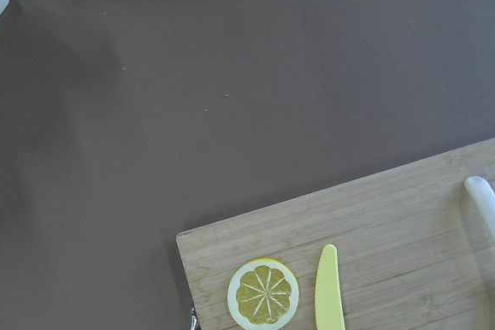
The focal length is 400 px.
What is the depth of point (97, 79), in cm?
34.5
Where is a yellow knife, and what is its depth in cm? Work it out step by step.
Position in the image: (329, 317)
Endpoints: (317, 322), (343, 318)
Apparent size = √((343 − 317)² + (322 − 318)²) = 26 px
Actual size ≈ 2.1 cm
Depth = focal length × actual size / apparent size = 400 × 2.1 / 26 = 32.3 cm
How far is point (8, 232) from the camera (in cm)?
33.3
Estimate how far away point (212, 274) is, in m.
0.324
